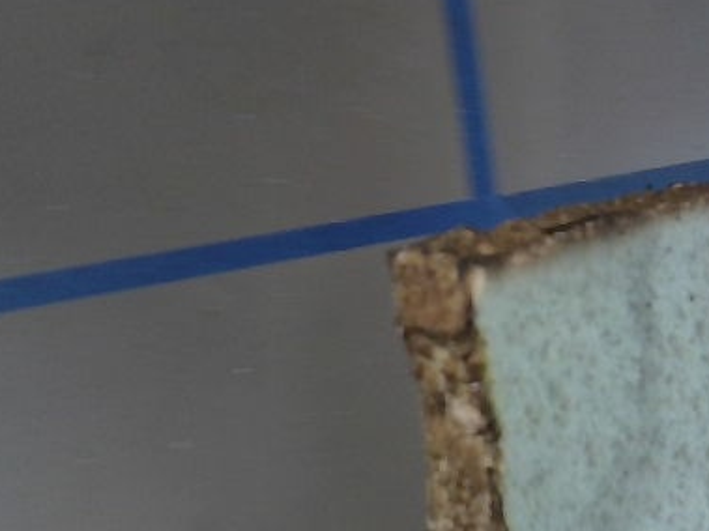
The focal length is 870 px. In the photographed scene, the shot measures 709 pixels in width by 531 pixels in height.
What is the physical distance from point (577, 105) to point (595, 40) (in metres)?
0.023

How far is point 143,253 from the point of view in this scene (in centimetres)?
28.4

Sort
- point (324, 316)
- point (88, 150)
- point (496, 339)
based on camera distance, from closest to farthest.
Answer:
point (496, 339)
point (88, 150)
point (324, 316)

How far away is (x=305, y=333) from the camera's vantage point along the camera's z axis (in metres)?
0.300

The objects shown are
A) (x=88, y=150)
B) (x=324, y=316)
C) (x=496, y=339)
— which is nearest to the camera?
(x=496, y=339)

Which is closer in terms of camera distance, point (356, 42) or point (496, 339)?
point (496, 339)

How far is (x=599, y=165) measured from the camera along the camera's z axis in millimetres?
313

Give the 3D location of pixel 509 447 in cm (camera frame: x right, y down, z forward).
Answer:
(2.4, 2.8, 13.3)

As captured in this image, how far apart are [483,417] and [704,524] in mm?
72

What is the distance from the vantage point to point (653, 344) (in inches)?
6.07

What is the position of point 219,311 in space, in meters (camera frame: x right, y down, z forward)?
(-0.044, 0.015, 0.293)

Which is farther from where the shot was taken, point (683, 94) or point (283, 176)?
point (683, 94)

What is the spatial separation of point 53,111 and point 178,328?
0.075 meters

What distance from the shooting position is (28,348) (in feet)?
0.924

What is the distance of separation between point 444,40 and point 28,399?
177mm

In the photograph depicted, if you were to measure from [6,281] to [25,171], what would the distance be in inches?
1.35

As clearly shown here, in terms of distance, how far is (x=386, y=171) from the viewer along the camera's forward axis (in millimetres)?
297

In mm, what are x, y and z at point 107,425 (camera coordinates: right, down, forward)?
(-81, 53, 291)

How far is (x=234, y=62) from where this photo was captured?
28.1cm

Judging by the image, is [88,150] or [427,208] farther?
[427,208]

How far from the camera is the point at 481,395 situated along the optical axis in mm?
130

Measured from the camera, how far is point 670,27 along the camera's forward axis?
0.310 meters
